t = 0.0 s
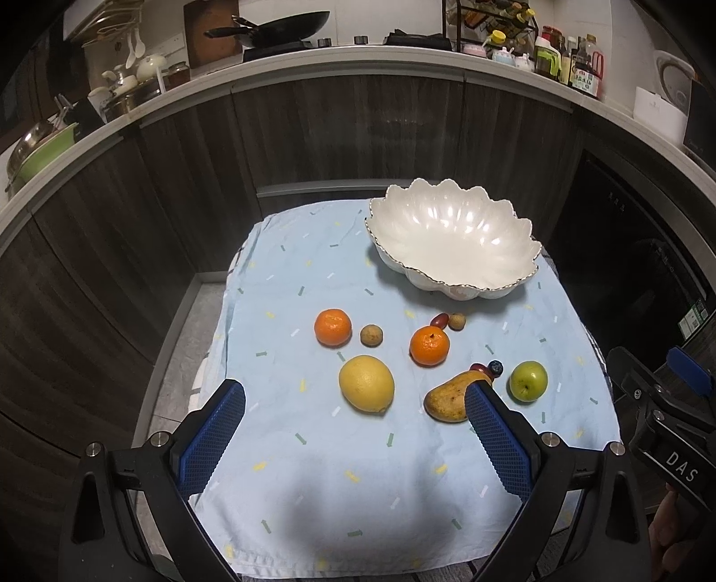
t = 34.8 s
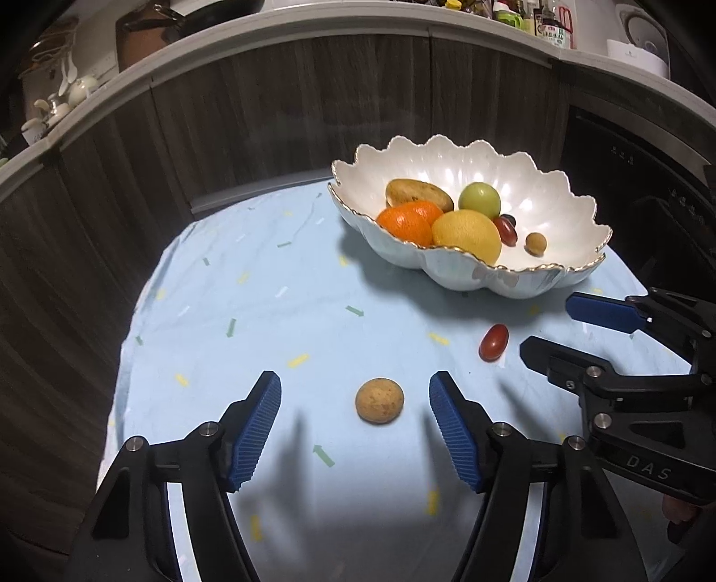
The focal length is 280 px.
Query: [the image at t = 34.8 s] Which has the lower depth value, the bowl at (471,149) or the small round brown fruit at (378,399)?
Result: The nearer one is the small round brown fruit.
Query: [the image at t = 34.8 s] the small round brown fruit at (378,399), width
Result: Somewhere near 2.7 centimetres.
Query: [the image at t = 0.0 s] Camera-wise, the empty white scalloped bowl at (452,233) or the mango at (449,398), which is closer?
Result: The mango is closer.
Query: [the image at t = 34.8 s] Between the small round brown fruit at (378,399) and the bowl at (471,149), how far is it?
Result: The distance is about 34.7 centimetres.
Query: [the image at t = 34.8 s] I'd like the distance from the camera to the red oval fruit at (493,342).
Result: 16.7 centimetres.
